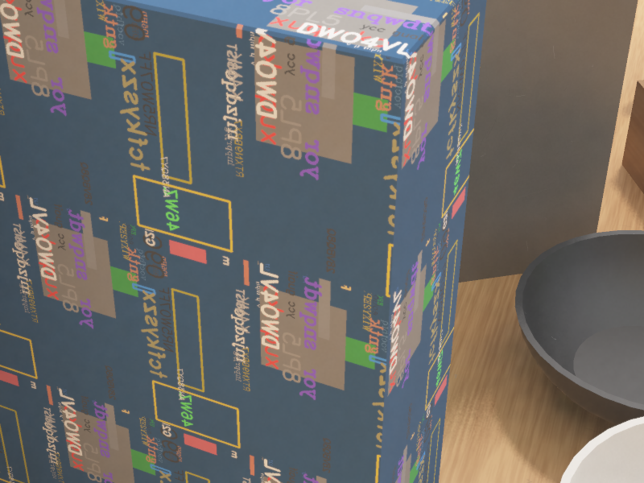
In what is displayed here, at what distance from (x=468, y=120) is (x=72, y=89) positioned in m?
0.107

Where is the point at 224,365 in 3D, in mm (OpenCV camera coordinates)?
(-28, 35, 340)

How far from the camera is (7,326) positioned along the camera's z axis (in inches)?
14.67

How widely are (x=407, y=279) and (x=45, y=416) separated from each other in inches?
5.67

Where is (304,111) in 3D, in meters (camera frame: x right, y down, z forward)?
(-0.004, -0.030, 0.281)

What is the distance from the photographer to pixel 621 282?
1.749 ft

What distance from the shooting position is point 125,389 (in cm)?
36.5

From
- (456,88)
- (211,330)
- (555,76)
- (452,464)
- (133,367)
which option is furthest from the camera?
(555,76)

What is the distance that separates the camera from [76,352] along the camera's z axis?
0.365 metres

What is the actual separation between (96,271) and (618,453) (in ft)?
0.665

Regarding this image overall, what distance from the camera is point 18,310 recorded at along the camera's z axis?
1.200ft

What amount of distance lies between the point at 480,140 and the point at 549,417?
12.0 centimetres

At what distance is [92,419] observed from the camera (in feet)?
1.247

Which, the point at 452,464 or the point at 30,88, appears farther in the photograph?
the point at 452,464

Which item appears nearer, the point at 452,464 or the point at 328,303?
the point at 328,303

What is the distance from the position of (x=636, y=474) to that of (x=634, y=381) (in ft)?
0.236

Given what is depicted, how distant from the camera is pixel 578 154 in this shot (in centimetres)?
53.2

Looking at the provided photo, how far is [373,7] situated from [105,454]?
18.1 centimetres

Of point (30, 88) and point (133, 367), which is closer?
point (30, 88)

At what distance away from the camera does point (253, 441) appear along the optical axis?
353 mm

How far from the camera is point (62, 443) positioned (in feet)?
1.292

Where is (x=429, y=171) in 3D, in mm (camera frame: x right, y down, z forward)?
(27, -18, 305)

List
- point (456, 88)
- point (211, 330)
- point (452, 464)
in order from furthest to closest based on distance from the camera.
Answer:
1. point (452, 464)
2. point (211, 330)
3. point (456, 88)
